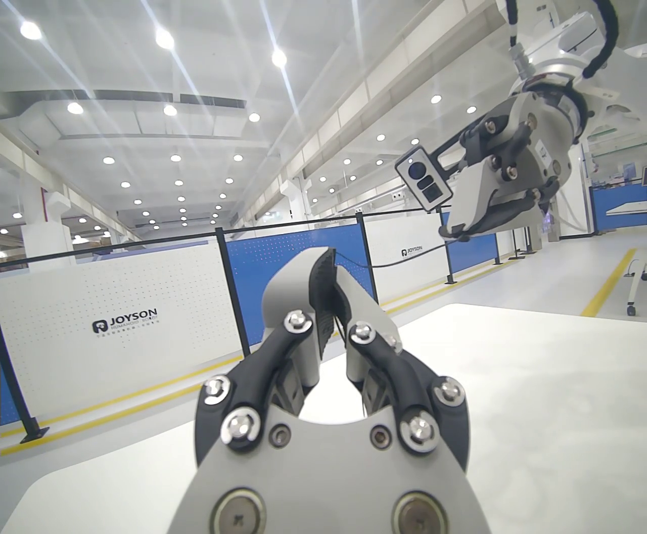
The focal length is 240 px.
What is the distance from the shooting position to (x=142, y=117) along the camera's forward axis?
4.291 metres

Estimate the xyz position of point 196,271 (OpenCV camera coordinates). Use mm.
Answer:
(-1035, 35, 1862)

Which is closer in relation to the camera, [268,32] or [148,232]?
[268,32]

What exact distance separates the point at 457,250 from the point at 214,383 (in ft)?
11.881

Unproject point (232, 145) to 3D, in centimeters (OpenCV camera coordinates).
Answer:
(-223.8, -280.2, 548.4)

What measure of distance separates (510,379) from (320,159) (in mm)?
6572

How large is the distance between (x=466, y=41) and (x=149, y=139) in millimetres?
6146

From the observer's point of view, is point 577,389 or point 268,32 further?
point 268,32

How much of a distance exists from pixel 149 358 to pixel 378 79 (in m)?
5.513

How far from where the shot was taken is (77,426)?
1.484 m

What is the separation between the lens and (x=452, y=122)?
494.7 centimetres

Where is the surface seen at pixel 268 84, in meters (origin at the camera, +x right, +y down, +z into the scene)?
(-1.168, -3.484, 4.472)

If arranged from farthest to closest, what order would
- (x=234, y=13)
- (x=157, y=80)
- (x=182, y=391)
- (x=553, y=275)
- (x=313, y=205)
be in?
(x=313, y=205), (x=157, y=80), (x=234, y=13), (x=553, y=275), (x=182, y=391)

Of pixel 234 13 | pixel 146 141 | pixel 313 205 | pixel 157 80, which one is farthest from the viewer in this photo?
pixel 313 205

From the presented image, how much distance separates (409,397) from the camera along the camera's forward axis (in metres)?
0.063

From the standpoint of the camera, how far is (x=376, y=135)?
18.157ft

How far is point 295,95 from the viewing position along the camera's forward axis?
4868mm

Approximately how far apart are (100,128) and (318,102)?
4175mm

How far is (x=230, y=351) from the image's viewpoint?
6.529 ft

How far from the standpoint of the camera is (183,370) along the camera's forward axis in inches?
72.88

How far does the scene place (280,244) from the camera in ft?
7.107

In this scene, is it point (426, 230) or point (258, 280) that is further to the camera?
point (426, 230)

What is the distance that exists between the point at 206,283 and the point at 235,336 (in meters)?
0.497
